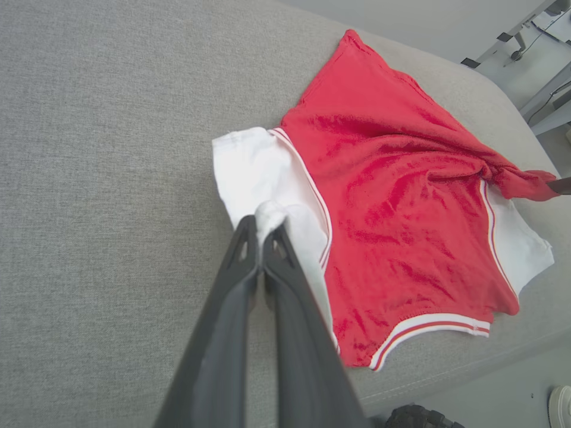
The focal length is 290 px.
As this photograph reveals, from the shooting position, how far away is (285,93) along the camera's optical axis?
0.30 metres

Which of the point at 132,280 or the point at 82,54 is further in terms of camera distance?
the point at 82,54

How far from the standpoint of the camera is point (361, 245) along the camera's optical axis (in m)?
0.27

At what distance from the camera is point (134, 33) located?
0.24 m

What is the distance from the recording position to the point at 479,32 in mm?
766

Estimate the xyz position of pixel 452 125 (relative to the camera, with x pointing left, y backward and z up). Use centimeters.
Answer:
(-21.1, -38.8, 11.2)

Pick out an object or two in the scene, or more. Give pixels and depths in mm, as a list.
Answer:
- creased garment (392, 197): 303 mm

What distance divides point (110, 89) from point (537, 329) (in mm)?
515

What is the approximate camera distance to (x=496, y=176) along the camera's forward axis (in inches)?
15.38

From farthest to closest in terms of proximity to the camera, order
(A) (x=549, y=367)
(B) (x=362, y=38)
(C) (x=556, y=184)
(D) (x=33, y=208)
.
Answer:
(A) (x=549, y=367)
(B) (x=362, y=38)
(C) (x=556, y=184)
(D) (x=33, y=208)

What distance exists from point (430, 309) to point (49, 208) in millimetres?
318

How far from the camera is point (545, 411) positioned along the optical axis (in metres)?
0.75

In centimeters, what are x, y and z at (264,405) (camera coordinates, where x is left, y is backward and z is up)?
(1.4, -19.4, -12.8)

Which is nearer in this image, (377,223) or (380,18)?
(377,223)

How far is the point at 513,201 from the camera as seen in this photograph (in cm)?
43.0

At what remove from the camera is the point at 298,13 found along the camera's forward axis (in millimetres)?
397

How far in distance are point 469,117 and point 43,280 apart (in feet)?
1.86

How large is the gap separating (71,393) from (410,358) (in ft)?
0.84
